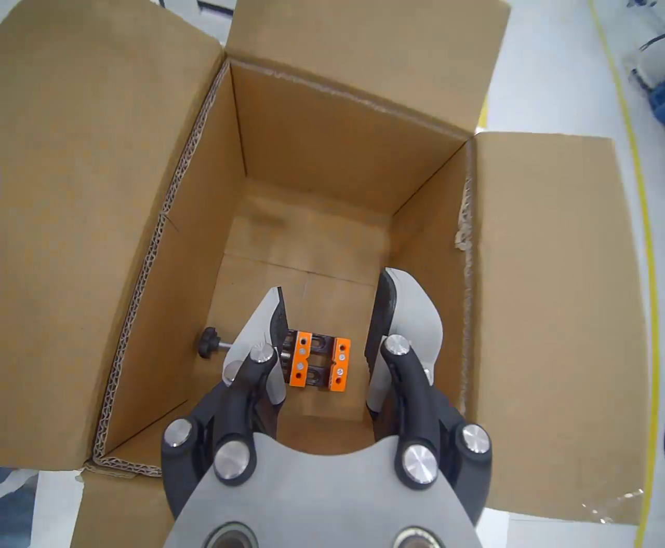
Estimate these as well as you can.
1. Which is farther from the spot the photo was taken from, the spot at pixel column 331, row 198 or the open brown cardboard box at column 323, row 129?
The spot at pixel column 331, row 198 is the farther one.
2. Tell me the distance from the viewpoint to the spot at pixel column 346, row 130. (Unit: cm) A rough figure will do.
24 centimeters.
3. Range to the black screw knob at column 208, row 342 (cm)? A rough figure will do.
Estimated at 28 centimeters.
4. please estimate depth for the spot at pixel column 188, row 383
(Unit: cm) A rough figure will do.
I'd say 28 centimeters.
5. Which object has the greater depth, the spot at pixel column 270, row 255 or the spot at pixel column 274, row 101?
I think the spot at pixel column 270, row 255.
